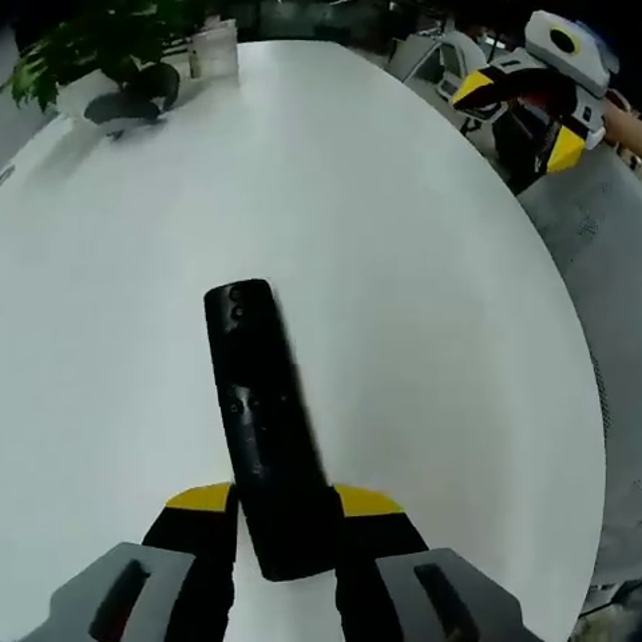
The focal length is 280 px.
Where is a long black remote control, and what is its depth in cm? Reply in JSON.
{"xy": [286, 495], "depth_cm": 10.6}
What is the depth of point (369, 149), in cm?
23.2
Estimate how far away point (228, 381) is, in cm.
12.6
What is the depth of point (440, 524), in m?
0.12
